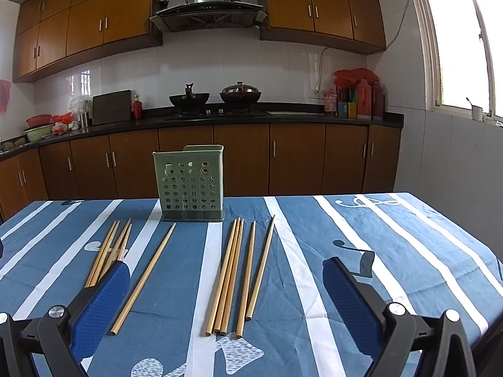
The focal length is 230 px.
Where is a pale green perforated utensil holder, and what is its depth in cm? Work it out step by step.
Location: (188, 176)
Edge pixels: (157, 184), (222, 183)
Span in pixels = sqrt((222 - 157)^2 + (184 - 183)^2) = 65 px
Actual span: about 12.8 cm
Depth = focal length * actual span / span in pixels = 230 * 12.8 / 65 = 45.3 cm
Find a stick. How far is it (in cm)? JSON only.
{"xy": [115, 329], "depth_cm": 21.1}
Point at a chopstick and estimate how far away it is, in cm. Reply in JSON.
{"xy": [251, 239], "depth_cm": 39.4}
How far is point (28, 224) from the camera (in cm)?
43.2
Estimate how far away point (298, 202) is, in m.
0.54
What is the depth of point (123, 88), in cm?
187.0
